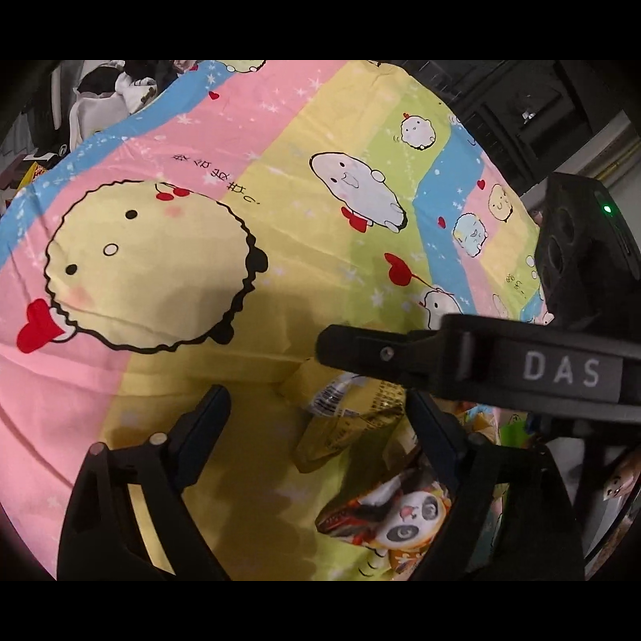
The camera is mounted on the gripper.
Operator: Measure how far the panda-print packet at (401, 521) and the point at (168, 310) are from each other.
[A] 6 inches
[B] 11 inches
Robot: [A] 6 inches
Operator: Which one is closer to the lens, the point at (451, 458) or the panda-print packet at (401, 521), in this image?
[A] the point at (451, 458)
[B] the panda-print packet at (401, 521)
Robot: [A] the point at (451, 458)
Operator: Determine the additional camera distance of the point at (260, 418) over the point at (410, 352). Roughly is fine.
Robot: 2 inches
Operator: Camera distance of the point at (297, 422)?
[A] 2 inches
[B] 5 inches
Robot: [B] 5 inches
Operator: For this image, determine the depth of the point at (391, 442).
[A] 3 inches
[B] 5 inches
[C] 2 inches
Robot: [B] 5 inches
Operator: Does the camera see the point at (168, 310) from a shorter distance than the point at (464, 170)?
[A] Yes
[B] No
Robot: [A] Yes
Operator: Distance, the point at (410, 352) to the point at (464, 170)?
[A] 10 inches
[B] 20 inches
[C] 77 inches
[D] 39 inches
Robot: [B] 20 inches
